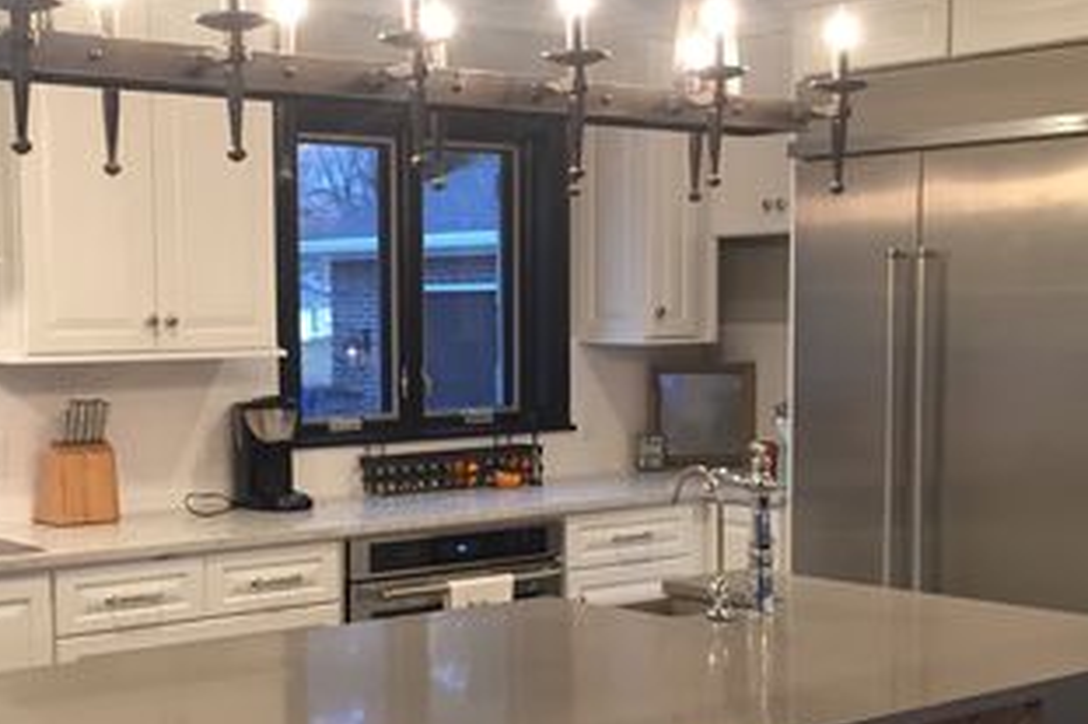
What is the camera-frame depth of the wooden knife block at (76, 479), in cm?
448.8
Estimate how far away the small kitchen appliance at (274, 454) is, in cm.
486.7
